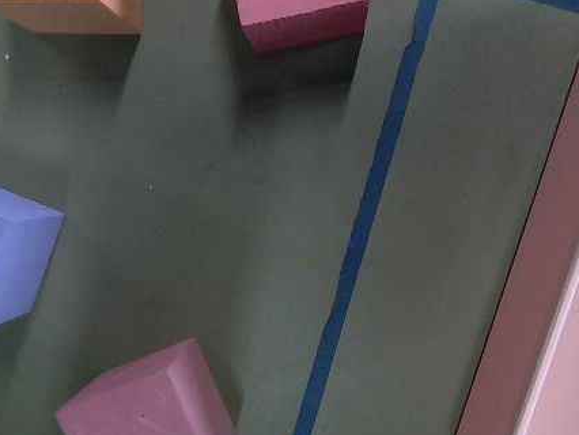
<question>Depth estimate for the spot at pixel column 310, row 407, please. (Unit: centimetres) Tell me briefly.</question>
<answer>About 35.0cm.</answer>
<question>how far between the spot at pixel column 386, row 398 and the spot at pixel column 310, row 407
(Unit: centimetres) Tell me briefly.</question>
<answer>approx 4.3cm</answer>
<question>What's the depth to the spot at pixel column 184, row 192? (Unit: centimetres) Answer in a sentence.</question>
<answer>The camera is 35.0cm from the spot at pixel column 184, row 192.</answer>
<question>Which is the closer of the two, the spot at pixel column 282, row 231 or the spot at pixel column 537, row 244? Answer in a sentence.</question>
<answer>I'd say the spot at pixel column 537, row 244.</answer>
